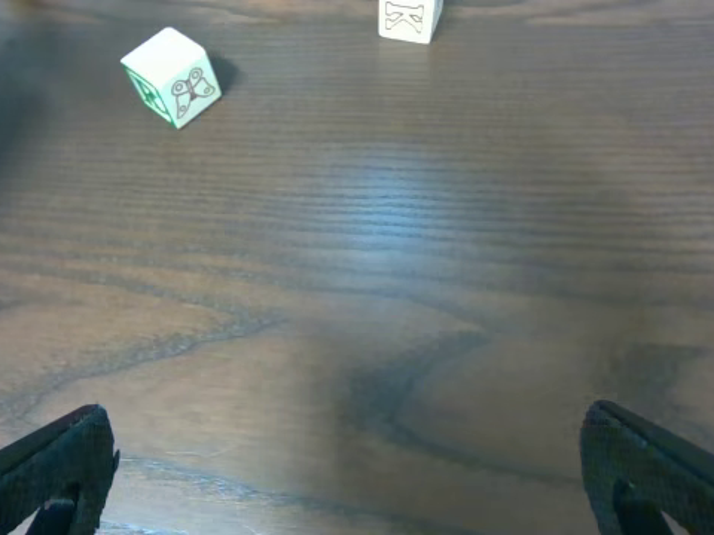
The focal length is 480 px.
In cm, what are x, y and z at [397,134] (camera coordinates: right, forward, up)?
(1.9, 23.1, 6.4)

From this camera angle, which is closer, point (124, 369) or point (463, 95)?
point (124, 369)

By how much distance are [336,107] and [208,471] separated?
173 mm

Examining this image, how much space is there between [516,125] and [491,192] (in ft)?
0.135

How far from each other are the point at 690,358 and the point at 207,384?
0.586 ft

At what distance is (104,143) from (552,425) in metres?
0.237

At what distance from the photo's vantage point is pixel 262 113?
9.48 inches

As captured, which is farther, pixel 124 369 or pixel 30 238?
pixel 30 238

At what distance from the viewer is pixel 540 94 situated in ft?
0.782

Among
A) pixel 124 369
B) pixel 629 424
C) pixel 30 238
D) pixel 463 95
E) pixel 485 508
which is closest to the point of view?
pixel 629 424

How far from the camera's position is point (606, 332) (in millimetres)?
185

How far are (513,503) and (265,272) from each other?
12.4 centimetres

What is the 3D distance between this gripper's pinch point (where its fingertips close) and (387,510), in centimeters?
8.1

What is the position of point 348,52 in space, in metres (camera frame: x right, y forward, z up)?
(-0.005, 0.257, 0.115)

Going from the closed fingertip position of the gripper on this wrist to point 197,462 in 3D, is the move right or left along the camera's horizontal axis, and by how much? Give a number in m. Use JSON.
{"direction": "left", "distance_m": 0.053}

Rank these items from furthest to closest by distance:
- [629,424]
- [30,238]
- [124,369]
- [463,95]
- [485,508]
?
[463,95] → [30,238] → [124,369] → [485,508] → [629,424]

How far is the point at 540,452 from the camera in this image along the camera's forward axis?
0.546 feet

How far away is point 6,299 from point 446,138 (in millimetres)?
208

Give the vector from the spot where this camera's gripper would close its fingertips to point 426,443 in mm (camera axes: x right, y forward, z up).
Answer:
(28, 74, -27)

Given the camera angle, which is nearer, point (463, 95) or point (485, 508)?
point (485, 508)

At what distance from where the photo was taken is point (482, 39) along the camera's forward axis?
25.7 cm

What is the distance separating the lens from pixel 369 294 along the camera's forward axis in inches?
7.66

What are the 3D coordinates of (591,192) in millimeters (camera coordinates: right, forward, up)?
(101, 212, 33)

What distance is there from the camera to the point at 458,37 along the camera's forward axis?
25.9cm

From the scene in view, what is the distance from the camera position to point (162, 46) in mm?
222

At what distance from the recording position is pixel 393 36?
26.0cm

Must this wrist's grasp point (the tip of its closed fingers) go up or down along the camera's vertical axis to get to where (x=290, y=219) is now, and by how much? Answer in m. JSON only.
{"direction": "up", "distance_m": 0.056}
